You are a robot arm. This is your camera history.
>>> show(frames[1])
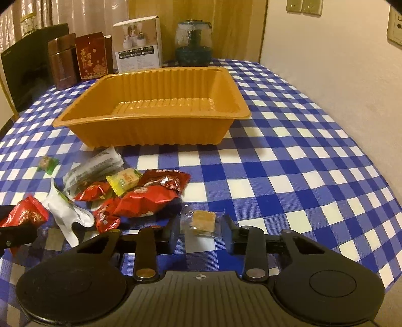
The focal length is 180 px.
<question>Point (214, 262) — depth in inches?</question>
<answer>6.1 in</answer>
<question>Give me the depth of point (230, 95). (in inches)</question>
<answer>10.3 in</answer>
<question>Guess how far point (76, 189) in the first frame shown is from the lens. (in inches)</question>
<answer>7.5 in</answer>
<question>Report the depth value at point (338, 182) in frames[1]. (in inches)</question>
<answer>8.8 in</answer>
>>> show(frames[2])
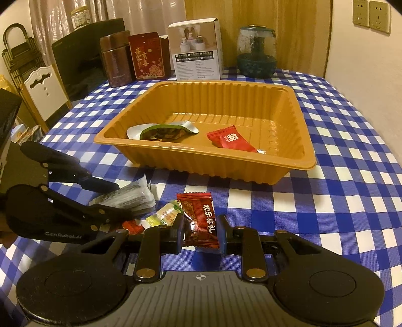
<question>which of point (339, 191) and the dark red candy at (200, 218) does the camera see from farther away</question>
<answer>point (339, 191)</answer>
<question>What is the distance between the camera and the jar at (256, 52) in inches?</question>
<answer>16.9 in</answer>
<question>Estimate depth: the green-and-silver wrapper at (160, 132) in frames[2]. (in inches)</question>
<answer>10.7 in</answer>
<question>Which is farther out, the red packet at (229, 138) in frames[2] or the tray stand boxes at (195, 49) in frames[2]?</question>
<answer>the tray stand boxes</answer>
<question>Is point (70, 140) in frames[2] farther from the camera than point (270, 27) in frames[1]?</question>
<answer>no</answer>
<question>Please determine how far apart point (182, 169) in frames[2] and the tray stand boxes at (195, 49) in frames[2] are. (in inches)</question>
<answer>15.3 in</answer>
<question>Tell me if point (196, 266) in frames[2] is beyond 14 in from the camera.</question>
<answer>no</answer>
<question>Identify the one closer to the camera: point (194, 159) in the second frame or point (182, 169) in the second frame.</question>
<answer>point (194, 159) in the second frame</answer>
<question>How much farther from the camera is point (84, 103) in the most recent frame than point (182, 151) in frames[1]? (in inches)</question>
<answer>9.6 in</answer>
